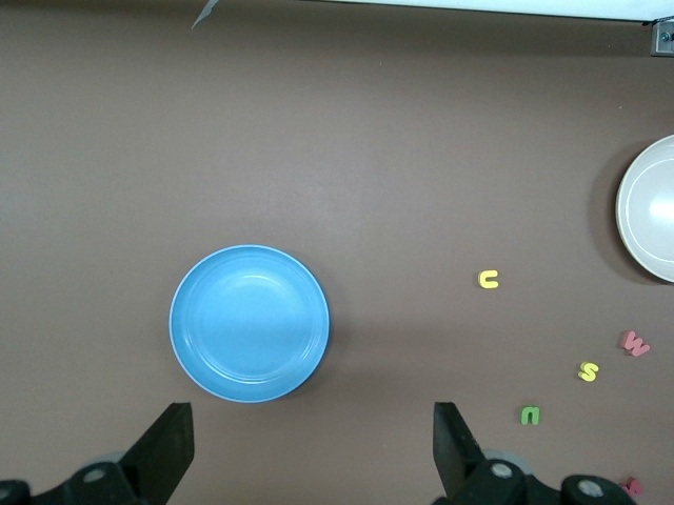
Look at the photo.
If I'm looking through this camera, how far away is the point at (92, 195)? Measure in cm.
52.3 cm
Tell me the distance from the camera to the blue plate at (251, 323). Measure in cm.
52.5 cm
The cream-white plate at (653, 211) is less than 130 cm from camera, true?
yep
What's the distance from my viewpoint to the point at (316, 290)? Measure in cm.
51.8 cm
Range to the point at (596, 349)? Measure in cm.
54.7 cm
